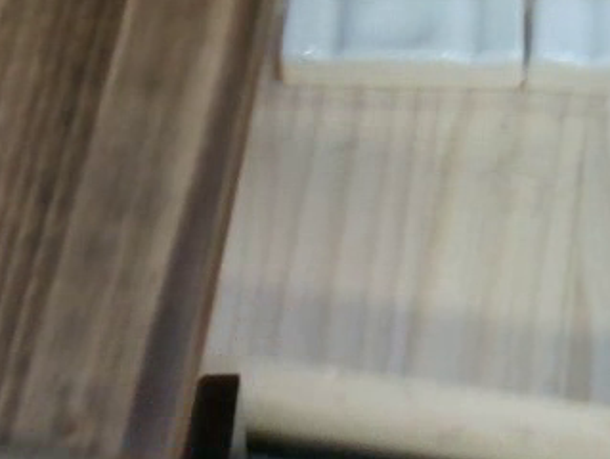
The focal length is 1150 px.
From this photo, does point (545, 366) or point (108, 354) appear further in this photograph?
point (545, 366)

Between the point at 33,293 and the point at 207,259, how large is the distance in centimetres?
5.6

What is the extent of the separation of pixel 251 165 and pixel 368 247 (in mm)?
64

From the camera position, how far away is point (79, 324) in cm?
36.1

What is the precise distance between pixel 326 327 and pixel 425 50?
127 millimetres

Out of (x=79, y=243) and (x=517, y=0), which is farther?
(x=517, y=0)

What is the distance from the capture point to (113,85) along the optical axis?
1.297 feet

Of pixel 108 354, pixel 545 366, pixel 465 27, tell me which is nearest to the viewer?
pixel 108 354

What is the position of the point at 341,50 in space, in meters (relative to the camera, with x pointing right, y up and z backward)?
(0.016, 0.078, -0.499)

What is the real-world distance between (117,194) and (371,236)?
13.9 cm

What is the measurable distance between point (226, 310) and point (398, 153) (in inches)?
3.97

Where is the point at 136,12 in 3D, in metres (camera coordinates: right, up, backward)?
(-0.059, 0.077, -0.406)

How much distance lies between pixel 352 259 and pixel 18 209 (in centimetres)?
15.4

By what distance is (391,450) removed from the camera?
0.38 meters

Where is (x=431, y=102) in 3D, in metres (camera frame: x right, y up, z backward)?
(0.055, 0.056, -0.507)

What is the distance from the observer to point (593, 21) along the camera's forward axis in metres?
0.49

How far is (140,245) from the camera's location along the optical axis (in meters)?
0.37

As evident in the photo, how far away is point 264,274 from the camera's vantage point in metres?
0.48

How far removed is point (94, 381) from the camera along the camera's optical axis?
0.35 metres

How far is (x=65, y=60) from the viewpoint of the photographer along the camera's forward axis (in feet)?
1.32

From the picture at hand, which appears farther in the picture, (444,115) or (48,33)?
(444,115)

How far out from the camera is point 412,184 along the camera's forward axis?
491 mm

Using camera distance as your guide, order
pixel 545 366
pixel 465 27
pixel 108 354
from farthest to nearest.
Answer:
1. pixel 465 27
2. pixel 545 366
3. pixel 108 354
